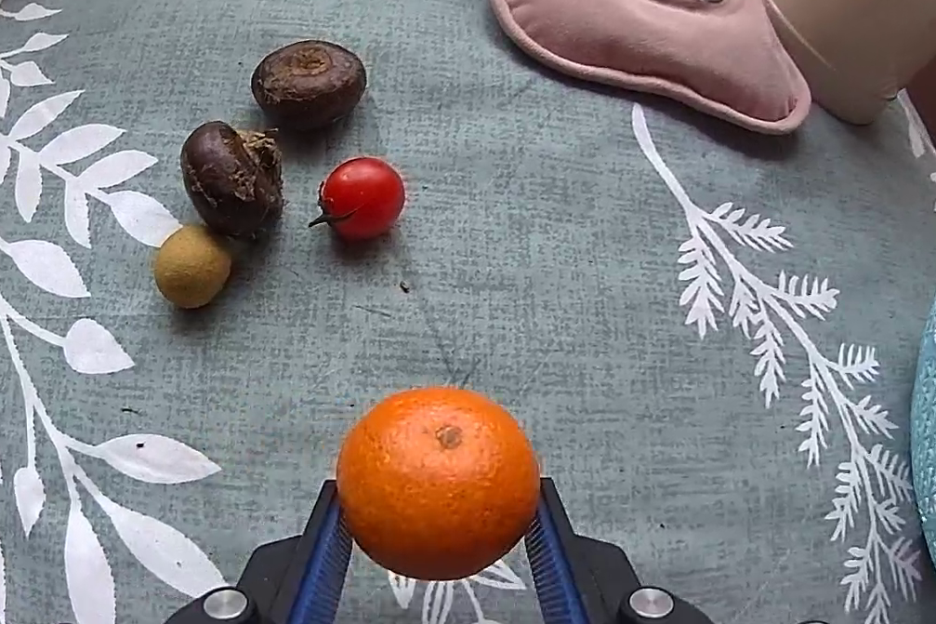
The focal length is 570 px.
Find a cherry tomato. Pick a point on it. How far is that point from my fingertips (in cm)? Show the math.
Where the fingertips would meet: at (437, 498), depth: about 13.1 cm
Cherry tomato: at (362, 194), depth: about 17.8 cm
Ahead = object depth - fingertip depth = 17.8 - 13.1 = 4.7 cm
Right of the fingertips: about -2.4 cm
Down from the fingertips: about -8.4 cm
Total distance = sqrt(ahead^2 + right^2 + down^2) = sqrt(4.7^2 + (-2.4)^2 + (-8.4)^2) = 9.9 cm
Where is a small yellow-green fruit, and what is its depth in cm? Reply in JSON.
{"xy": [192, 266], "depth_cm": 16.2}
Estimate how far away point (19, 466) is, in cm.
15.1
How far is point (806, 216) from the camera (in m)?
0.235
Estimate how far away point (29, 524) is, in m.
0.146
